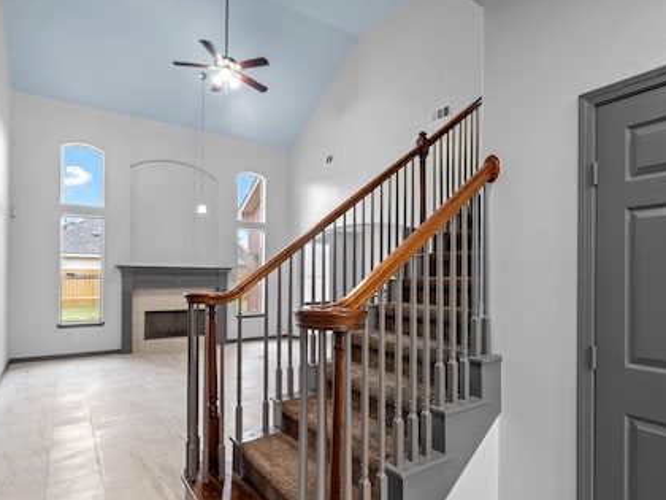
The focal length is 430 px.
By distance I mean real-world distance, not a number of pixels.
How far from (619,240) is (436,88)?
14.3 ft

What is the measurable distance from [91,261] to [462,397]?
23.4 feet

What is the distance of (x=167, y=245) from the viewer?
7.97 m

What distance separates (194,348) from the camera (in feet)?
8.01

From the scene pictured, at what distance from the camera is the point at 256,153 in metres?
8.98

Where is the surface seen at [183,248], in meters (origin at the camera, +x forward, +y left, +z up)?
(8.11, 2.74, -0.01)

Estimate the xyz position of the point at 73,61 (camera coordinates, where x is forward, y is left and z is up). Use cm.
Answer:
(670, 374, 271)

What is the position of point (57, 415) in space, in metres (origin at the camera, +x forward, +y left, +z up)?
(4.09, 2.58, -1.57)

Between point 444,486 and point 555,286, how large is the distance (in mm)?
996

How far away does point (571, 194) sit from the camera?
181 centimetres

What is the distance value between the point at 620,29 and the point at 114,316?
7702 millimetres

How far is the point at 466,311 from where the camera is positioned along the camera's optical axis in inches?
79.5

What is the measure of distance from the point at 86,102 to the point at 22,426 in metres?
5.45

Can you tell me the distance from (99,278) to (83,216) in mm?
1036

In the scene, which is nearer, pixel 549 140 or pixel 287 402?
pixel 549 140

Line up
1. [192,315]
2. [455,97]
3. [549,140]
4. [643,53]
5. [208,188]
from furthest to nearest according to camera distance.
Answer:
1. [208,188]
2. [455,97]
3. [192,315]
4. [549,140]
5. [643,53]

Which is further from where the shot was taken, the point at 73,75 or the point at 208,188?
the point at 208,188

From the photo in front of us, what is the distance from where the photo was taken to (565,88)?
1.87 metres

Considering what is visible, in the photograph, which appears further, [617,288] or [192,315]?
[192,315]

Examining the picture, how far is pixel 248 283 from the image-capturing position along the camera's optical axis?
2326 millimetres

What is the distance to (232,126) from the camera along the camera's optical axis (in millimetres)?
8462

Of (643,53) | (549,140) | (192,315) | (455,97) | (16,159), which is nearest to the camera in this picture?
(643,53)

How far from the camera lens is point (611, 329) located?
5.43 feet
